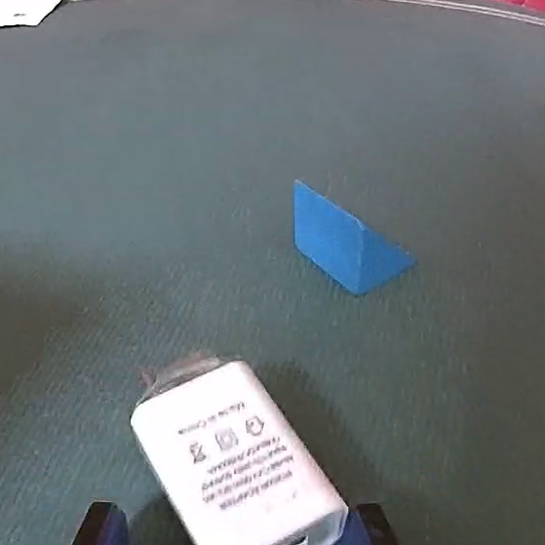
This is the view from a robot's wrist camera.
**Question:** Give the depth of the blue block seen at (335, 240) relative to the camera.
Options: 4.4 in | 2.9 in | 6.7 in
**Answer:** 6.7 in

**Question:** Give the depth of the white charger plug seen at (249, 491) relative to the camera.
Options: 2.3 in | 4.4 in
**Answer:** 4.4 in

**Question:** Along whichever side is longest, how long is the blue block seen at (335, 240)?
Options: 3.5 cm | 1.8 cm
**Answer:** 3.5 cm

